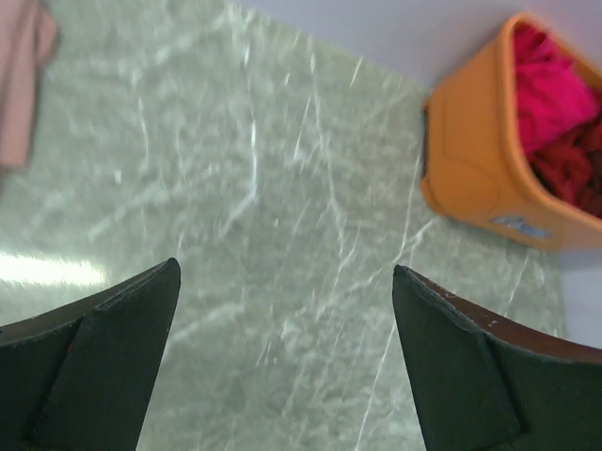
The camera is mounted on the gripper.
Question: Depth-wise, how much farther is pixel <302, 356> than pixel <60, 407> in centimeters?
Answer: Around 34.6 cm

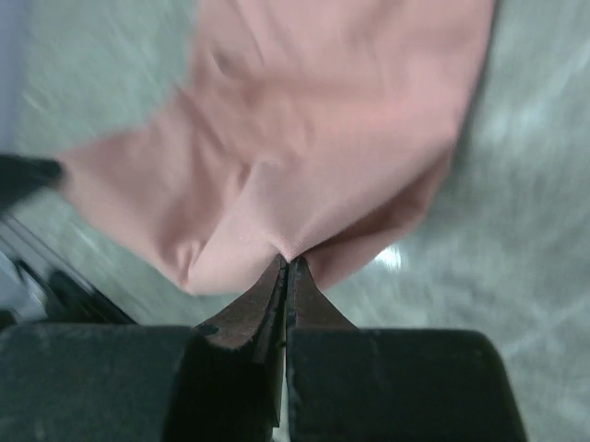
Question: Depth-wise, how much farther is pixel <163, 99> than pixel <422, 303> in centimeters?
Answer: Around 10.5 cm

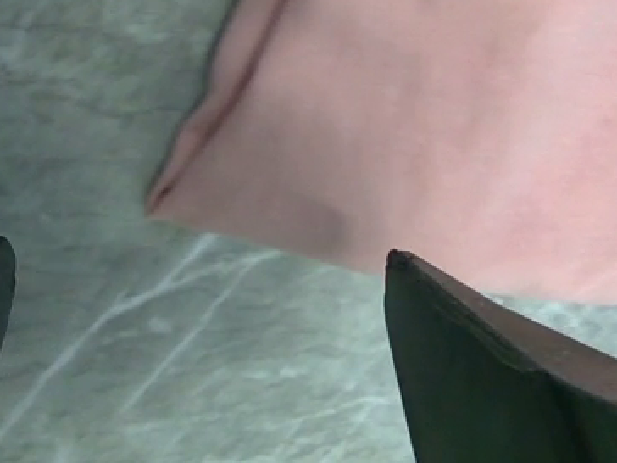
Question: Depth-wise, how much farther is pixel <360, 426> than pixel <572, 270> in centimeters?
Answer: Around 3.7 cm

